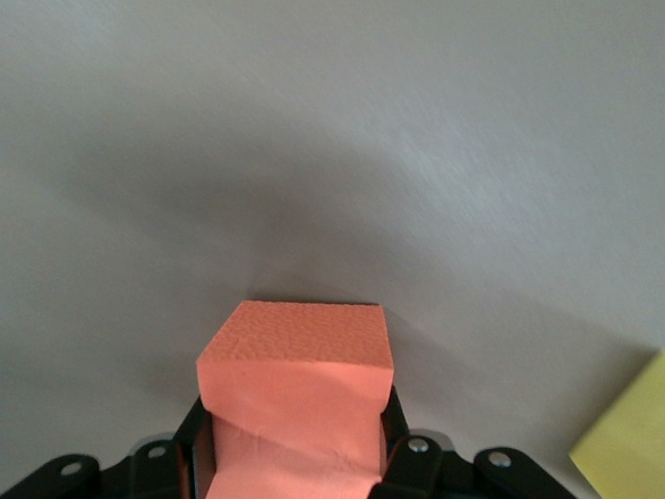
camera range to the orange block seen at (293, 416): 12.8 cm
distance the orange block seen at (293, 416) to the surface at (390, 263): 7.7 cm
the surface at (97, 183) depth from viewpoint: 17.9 cm
straight-line distance the surface at (462, 313) to the surface at (150, 185): 14.0 cm
line length the surface at (188, 292) to the surface at (97, 183): 5.8 cm
viewer distance to the surface at (188, 292): 18.6 cm
